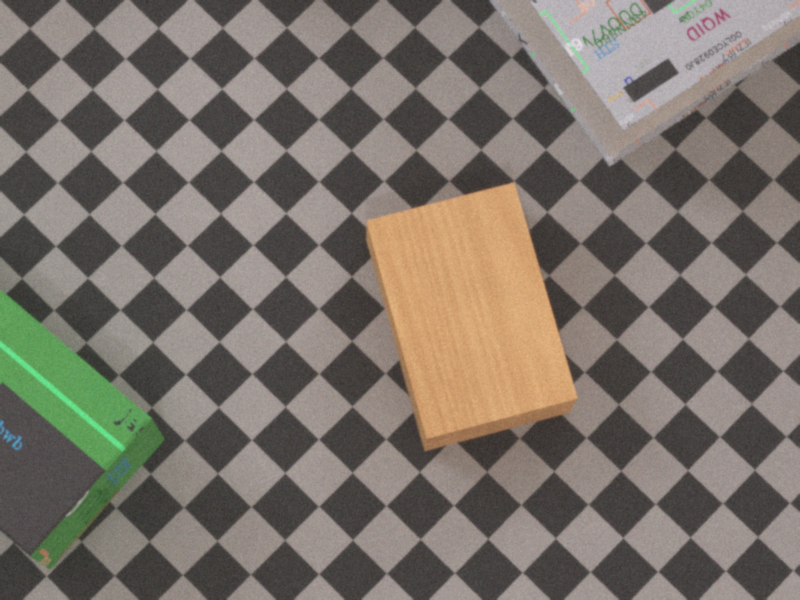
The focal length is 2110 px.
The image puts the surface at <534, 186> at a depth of 589 millimeters.
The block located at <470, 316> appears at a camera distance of 559 millimeters.
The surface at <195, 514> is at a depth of 568 millimeters.
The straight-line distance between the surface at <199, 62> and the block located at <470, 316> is 110 millimeters.
